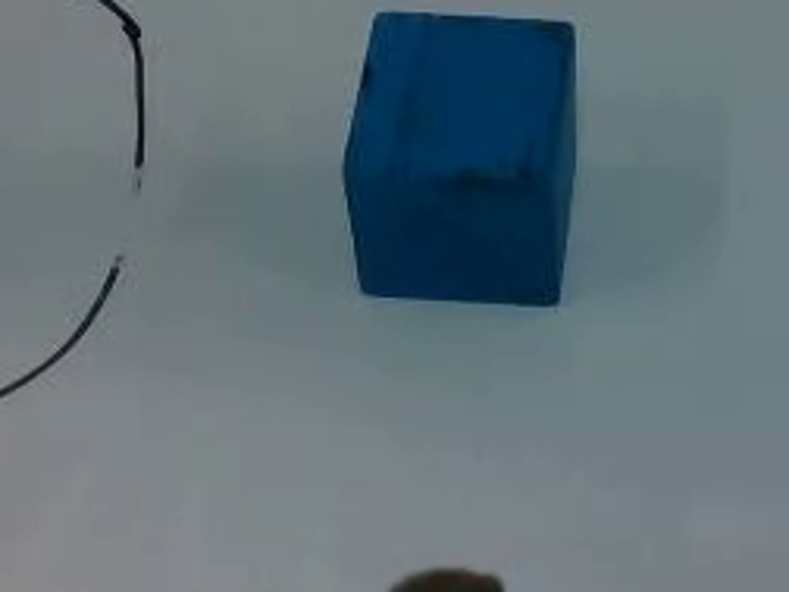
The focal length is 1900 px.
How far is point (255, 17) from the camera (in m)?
0.52
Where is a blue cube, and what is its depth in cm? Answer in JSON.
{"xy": [461, 139], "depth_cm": 42.2}
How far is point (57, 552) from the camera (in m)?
0.42
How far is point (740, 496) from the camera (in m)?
0.42
